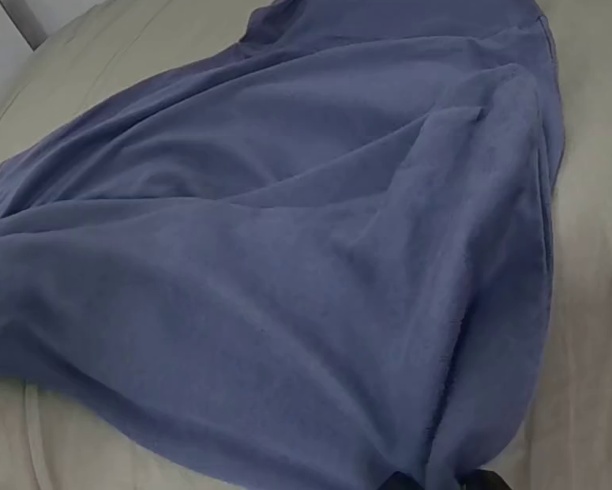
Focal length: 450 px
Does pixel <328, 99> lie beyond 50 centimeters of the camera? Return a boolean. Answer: false
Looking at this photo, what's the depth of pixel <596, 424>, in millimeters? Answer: It's about 112 millimeters away.
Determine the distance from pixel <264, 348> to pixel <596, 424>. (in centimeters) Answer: Around 12.7 centimeters, point to point.
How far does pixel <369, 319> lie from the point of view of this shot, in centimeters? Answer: It's 16.0 centimeters away.
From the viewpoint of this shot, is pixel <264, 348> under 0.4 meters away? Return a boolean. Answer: true
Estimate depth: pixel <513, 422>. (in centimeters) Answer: Roughly 12.0 centimeters.
